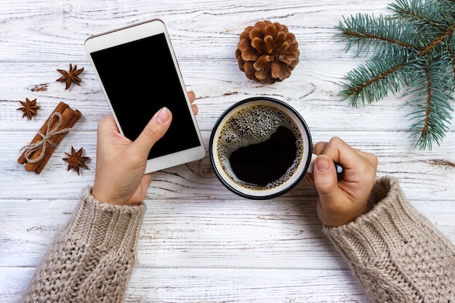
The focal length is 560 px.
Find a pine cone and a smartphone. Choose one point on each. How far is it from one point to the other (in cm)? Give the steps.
Pine cone: pixel (267, 52), depth ≈ 52.7 cm
Smartphone: pixel (147, 89), depth ≈ 51.2 cm
Offset in the image plane ≈ 11.8 cm
Depth offset = 52.7 − 51.2 = 1.5 cm
Total distance = √(offset in the image plane² + depth offset²) = √(11.8² + 1.5²) = 11.9 cm
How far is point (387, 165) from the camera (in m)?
0.564
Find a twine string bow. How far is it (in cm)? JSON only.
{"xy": [45, 139], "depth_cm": 55.7}
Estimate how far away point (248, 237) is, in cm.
57.1
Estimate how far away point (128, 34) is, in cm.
49.3
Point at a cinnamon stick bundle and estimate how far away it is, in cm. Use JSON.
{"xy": [49, 137], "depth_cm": 55.8}
